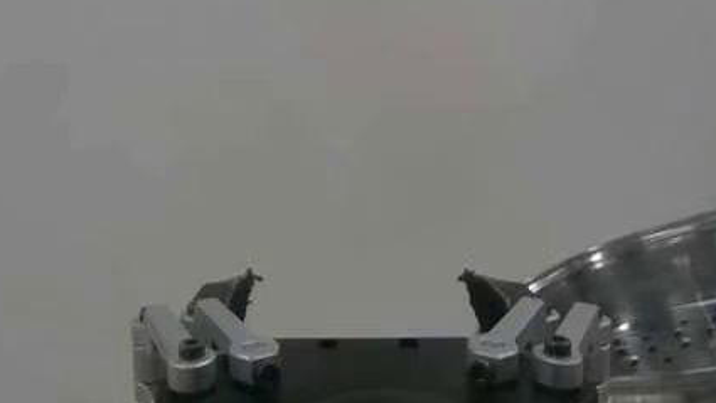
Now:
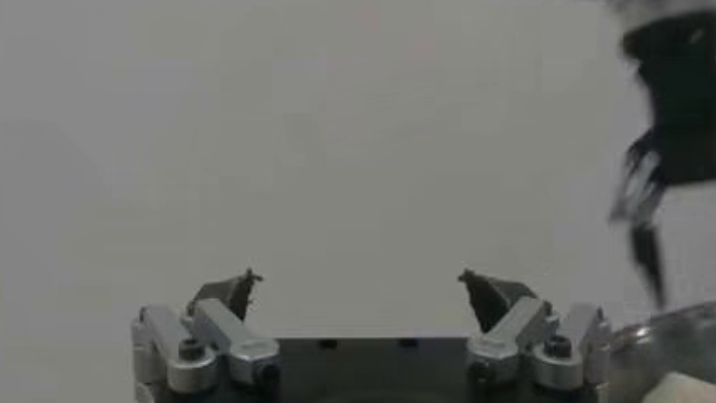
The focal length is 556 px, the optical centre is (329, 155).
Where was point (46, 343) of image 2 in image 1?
[24, 293]
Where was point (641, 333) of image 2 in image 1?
[595, 257]
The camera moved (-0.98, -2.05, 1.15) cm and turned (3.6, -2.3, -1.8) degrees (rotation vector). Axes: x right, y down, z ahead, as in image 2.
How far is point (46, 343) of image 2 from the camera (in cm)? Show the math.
Match in image 1: (24, 293)
Lens distortion: small
With the camera's turn undone = (24, 293) rotated by (-3.6, 2.3, 1.8) degrees = (43, 318)
Shift in y = 318 - 343 = -25 px
Pixels from centre = 318 - 155 = 163 px
Depth = (focal length * move down - pixels from centre * move ahead) / shift = (556 * (-2.05) - 163 * 1.15) / (-25) = (-1139.8 - 187.45) / (-25) = -1327.25 / (-25) = 53.1 cm
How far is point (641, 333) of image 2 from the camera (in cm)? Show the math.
Match in image 1: (595, 257)
Lens distortion: small
With the camera's turn undone = (595, 257) rotated by (-3.6, 2.3, 1.8) degrees = (623, 305)
Shift in y = 305 - 333 = -28 px
Pixels from centre = 305 - 155 = 150 px
Depth = (focal length * move down - pixels from centre * move ahead) / shift = (556 * (-2.05) - 150 * 1.15) / (-28) = (-1139.8 - 172.5) / (-28) = -1312.3 / (-28) = 46.9 cm
